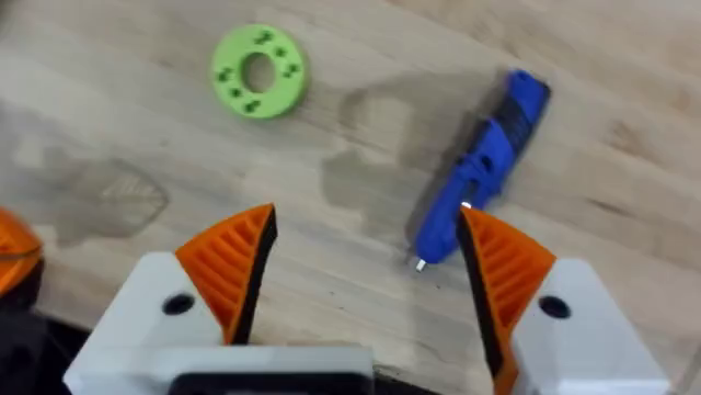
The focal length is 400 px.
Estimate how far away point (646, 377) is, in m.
0.107
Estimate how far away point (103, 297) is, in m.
0.464
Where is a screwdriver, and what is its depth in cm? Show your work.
Position in the image: (480, 180)
Opposite edges: (418, 269), (538, 80)
Span in pixels = √((538 - 418)² + (269 - 80)²) = 224 px
Actual span ≈ 22.6 cm
Distance = focal length × actual span / span in pixels = 400 × 22.6 / 224 = 40.4 cm
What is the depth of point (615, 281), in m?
0.448
